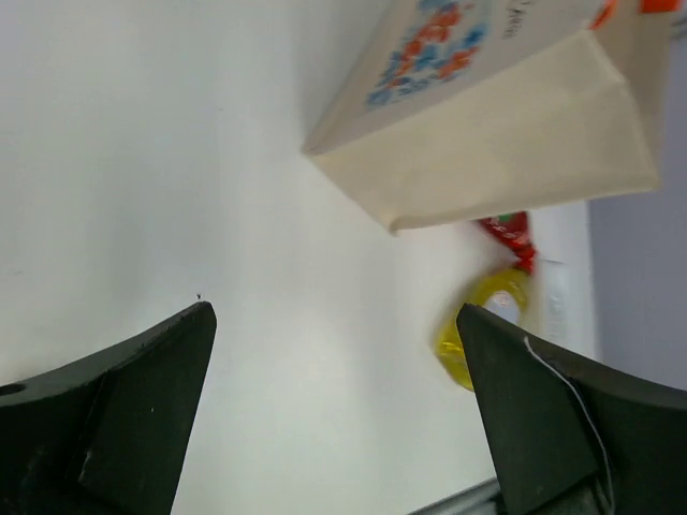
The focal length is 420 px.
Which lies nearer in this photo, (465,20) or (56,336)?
(56,336)

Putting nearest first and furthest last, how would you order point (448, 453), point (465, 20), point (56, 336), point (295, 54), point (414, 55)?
point (56, 336) < point (465, 20) < point (414, 55) < point (295, 54) < point (448, 453)

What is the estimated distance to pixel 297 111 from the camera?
431 millimetres

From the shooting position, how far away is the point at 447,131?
13.33 inches

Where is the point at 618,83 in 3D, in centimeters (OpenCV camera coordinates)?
(17.6, -11.5, 26.6)

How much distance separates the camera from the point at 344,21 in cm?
47.5

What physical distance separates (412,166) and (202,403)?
281 mm

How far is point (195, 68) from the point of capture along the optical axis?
375 mm

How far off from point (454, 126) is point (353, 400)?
0.291m

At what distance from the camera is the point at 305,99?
17.22 inches

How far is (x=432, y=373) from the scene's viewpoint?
0.513 meters

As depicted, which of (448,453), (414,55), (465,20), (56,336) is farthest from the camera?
(448,453)

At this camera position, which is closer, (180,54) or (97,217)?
(97,217)

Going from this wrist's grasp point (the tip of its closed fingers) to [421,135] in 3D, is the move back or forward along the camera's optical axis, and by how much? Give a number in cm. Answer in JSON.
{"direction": "forward", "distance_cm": 20.2}

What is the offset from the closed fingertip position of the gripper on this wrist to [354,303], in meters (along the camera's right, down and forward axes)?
(0.012, 0.026, 0.306)

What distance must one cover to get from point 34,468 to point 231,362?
12.74 inches

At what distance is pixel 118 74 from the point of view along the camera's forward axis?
33.9cm

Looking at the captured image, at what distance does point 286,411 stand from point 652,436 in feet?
1.233

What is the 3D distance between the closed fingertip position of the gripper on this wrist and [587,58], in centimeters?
23.4

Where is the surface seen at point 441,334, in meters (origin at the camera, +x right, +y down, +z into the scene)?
(0.122, 0.092, 0.527)

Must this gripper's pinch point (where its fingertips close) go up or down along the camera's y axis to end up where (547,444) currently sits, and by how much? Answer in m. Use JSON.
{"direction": "down", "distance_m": 0.020}

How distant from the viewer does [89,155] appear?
0.323 meters

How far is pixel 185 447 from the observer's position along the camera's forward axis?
120 mm

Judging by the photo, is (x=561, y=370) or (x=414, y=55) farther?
(x=414, y=55)

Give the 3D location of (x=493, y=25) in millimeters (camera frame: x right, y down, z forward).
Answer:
(114, -181, 318)

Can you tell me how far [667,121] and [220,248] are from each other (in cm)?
84.4

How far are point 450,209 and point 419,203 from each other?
32mm
